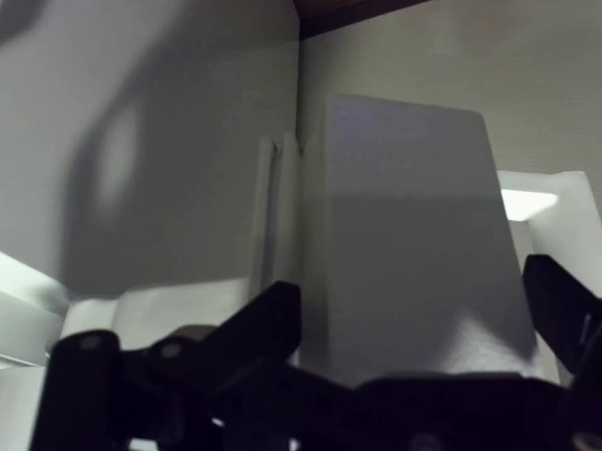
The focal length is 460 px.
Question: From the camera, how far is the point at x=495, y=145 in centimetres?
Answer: 101.3 cm

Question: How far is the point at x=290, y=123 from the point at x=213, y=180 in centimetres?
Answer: 50.6 cm

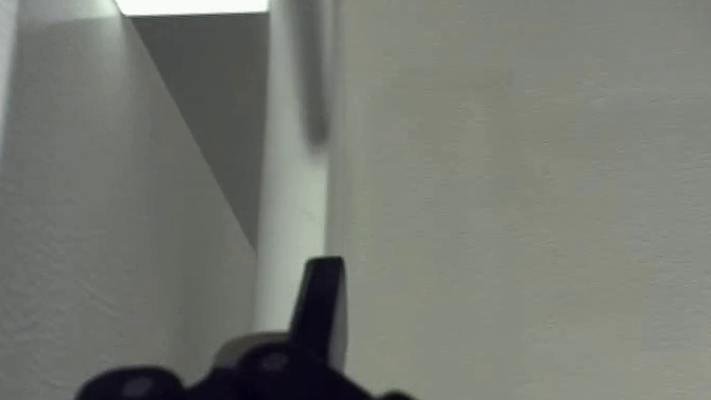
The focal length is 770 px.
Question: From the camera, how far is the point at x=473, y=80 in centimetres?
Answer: 100.3 cm

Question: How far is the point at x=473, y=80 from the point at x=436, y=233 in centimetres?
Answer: 21.7 cm

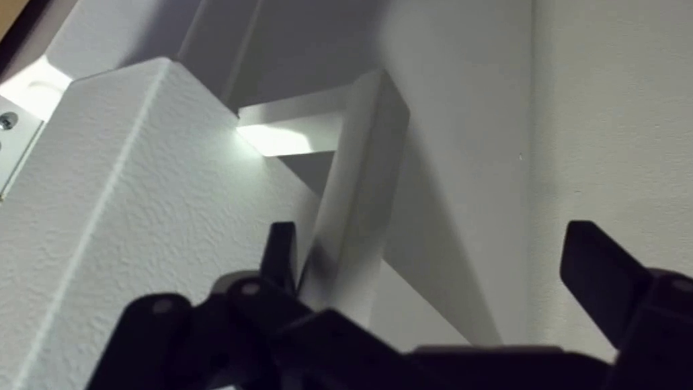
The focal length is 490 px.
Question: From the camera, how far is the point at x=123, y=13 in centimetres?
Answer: 28.6 cm

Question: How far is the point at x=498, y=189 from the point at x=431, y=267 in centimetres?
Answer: 28.3 cm

